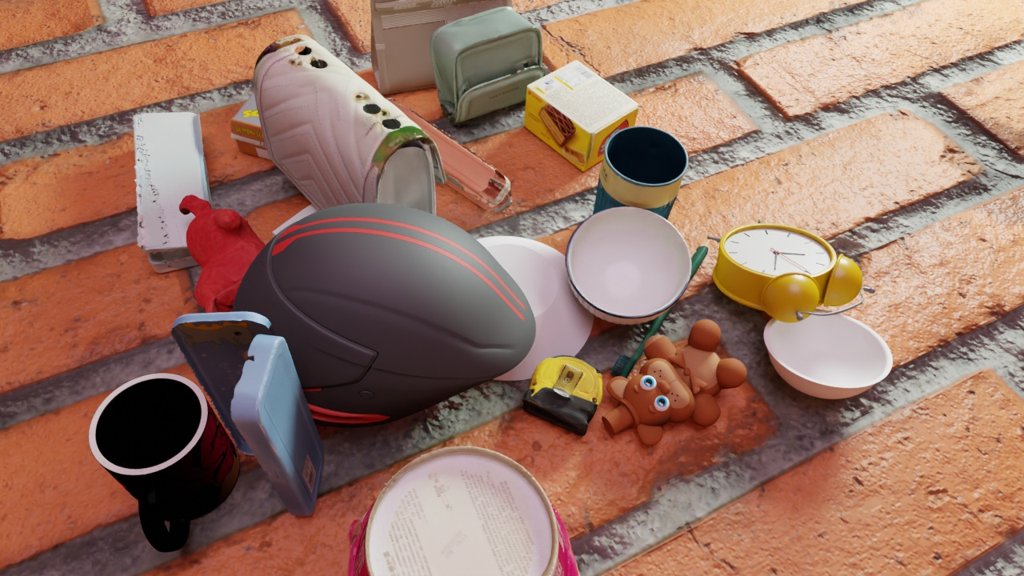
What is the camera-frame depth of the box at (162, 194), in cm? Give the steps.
Edge pixels: (170, 112), (175, 270)
True size across the line of sight ≈ 16.6 cm
Size in pixels = √((175 - 170)² + (270 - 112)²) = 158 px
Focal length ≈ 730 px
Depth = focal length · true size / size in pixels = 730 · 16.6 / 158 = 76.7 cm
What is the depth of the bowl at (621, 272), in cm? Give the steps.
Edge pixels: (565, 263), (691, 263)
True size across the line of sight ≈ 12.2 cm
Size in pixels = 691 - 565 = 126 px
Depth = focal length · true size / size in pixels = 730 · 12.2 / 126 = 70.7 cm
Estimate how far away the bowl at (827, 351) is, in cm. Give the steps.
Edge pixels: (769, 356), (892, 356)
True size across the line of sight ≈ 11.4 cm
Size in pixels = 892 - 769 = 123 px
Depth = focal length · true size / size in pixels = 730 · 11.4 / 123 = 67.7 cm
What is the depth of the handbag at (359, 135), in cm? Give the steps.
Edge pixels: (256, 63), (435, 214)
True size across the line of sight ≈ 22.9 cm
Size in pixels = √((435 - 256)² + (214 - 63)²) = 234 px
Depth = focal length · true size / size in pixels = 730 · 22.9 / 234 = 71.4 cm
